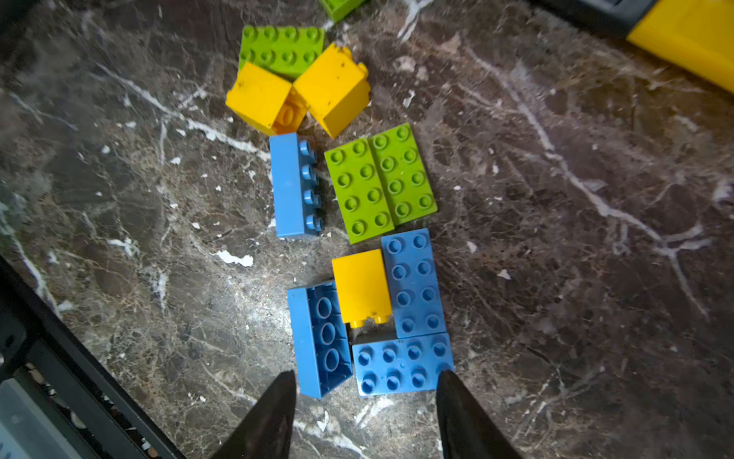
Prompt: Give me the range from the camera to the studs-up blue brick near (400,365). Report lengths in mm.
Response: About 168mm.

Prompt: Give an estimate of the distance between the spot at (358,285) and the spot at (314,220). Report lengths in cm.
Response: About 5.1cm.

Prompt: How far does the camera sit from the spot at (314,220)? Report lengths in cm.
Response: About 17.6cm.

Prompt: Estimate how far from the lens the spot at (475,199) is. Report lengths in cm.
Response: About 18.6cm.

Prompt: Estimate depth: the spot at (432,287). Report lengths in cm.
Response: About 16.7cm.

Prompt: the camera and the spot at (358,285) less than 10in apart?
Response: Yes.

